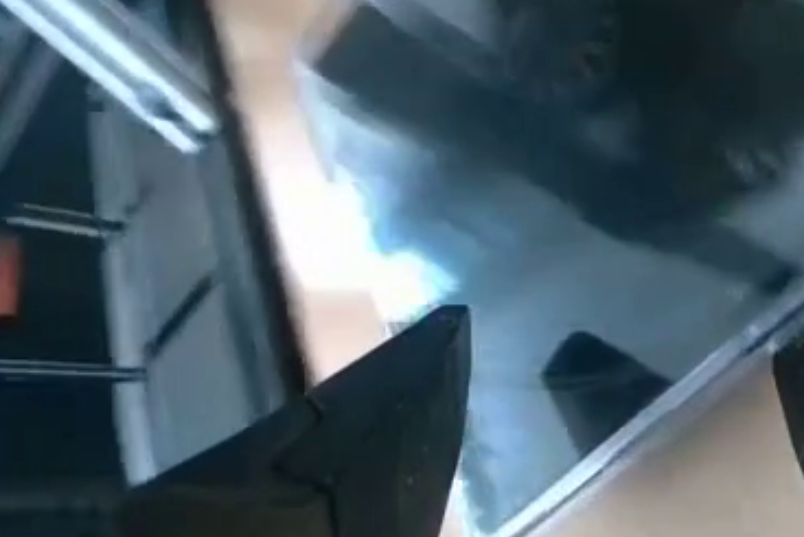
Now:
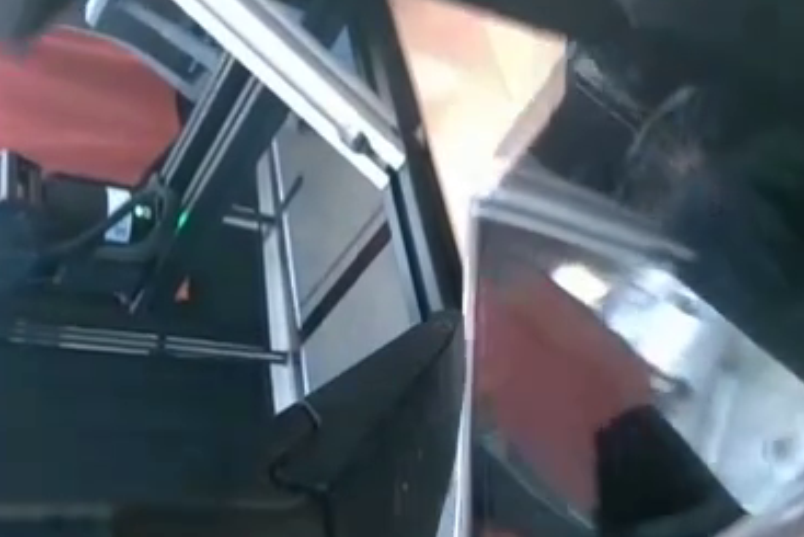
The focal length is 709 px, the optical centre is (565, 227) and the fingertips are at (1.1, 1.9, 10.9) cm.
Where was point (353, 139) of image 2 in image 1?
[155, 103]
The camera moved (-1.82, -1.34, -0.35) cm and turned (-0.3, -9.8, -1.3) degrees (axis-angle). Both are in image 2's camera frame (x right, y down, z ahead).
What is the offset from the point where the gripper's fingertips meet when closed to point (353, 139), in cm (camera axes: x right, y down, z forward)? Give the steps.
In image 1: (155, 103)
Lens distortion: too large to triangulate
Estimated depth ≈ 28.1 cm
Right of the camera = (x - centre x) × depth / focal length = (353 - 565) × 28.1 / 709 = -8.4 cm
Down from the camera = (y - centre y) × depth / focal length = (139 - 227) × 28.1 / 709 = -3.5 cm
From the fingertips = (right, down, depth) - fingertips = (-8.4, -3.5, 28.1) - (1.1, 1.9, 10.9) = (-9.5, -5.4, 17.2) cm
Between the fingers? no
